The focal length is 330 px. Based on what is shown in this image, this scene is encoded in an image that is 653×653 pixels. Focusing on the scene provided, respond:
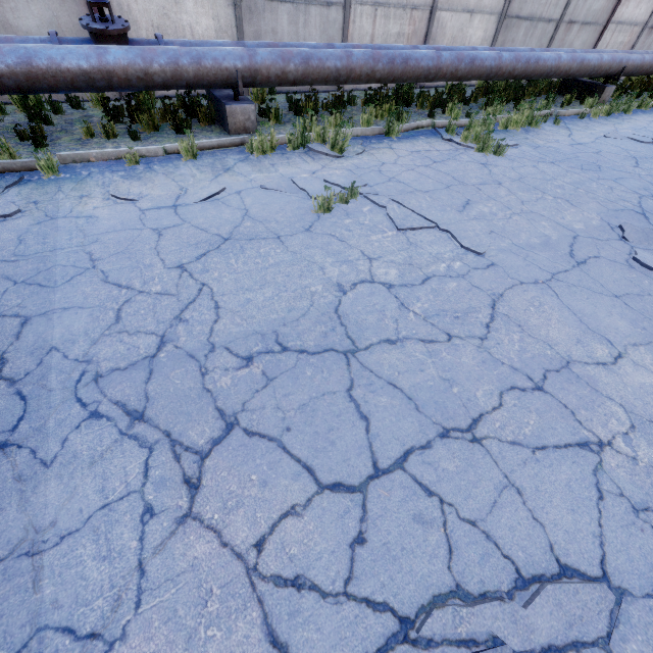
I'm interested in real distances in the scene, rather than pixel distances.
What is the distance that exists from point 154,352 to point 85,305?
3.10 ft

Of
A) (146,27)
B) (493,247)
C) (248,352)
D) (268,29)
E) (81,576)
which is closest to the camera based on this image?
(81,576)

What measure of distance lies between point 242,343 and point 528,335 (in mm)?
2641

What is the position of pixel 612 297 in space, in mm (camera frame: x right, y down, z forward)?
(3140, -319, 3582)

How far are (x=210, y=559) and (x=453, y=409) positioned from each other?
185 centimetres

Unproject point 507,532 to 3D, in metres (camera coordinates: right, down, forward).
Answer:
(1.07, 1.21, 1.92)

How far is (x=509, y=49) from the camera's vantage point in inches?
365

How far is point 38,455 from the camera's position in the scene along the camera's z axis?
2049 millimetres

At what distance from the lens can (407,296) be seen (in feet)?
11.0

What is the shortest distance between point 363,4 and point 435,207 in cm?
778

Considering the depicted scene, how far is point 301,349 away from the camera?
110 inches

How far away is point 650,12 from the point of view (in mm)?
13359

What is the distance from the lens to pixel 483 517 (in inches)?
77.5

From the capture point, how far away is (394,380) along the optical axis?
2.63 metres

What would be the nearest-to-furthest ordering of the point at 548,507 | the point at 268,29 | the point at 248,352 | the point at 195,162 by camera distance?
1. the point at 548,507
2. the point at 248,352
3. the point at 195,162
4. the point at 268,29

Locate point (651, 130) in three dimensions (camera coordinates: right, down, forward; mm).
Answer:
(8966, -5419, 9008)

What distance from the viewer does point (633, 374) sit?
9.29 ft

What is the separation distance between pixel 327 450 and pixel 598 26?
19126 mm

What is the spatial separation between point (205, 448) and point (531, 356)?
277 cm

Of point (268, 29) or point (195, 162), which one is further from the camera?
point (268, 29)

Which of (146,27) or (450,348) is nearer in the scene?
(450,348)

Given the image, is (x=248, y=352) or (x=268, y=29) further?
(x=268, y=29)

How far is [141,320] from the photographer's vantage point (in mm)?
2889
